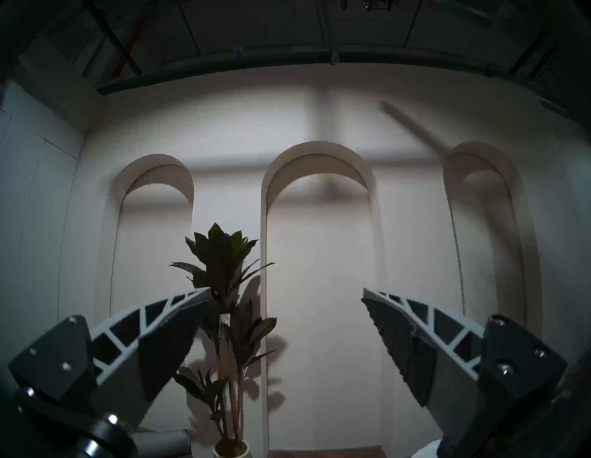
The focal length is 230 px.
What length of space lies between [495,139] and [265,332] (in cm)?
229.9

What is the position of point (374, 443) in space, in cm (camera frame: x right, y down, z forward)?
(58.5, 151.9, 128.5)

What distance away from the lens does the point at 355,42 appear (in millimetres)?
3257

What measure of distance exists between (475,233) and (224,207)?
1.900m

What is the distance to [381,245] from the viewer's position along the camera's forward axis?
1459 mm

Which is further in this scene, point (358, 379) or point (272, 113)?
point (272, 113)

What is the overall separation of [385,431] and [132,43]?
5297mm

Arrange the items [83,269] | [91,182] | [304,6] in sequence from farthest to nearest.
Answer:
[304,6]
[91,182]
[83,269]

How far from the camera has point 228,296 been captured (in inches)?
54.28

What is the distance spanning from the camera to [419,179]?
1503 mm

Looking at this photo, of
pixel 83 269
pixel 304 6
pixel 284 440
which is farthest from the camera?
pixel 304 6

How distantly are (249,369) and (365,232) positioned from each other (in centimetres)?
119.2

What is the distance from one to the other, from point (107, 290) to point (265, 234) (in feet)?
4.426

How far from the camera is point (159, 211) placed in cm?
174.5

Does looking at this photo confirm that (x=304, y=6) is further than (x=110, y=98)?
Yes

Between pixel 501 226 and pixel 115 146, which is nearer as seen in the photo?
pixel 501 226

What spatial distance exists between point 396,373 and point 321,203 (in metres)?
1.234

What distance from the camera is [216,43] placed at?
3177 mm

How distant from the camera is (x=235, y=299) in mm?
1376

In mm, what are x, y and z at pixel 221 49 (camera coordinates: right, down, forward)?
(-1147, -2918, 3277)

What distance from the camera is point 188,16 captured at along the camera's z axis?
2649 mm

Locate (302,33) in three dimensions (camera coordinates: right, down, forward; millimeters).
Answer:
(176, -2985, 3056)

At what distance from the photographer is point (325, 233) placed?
164.8cm
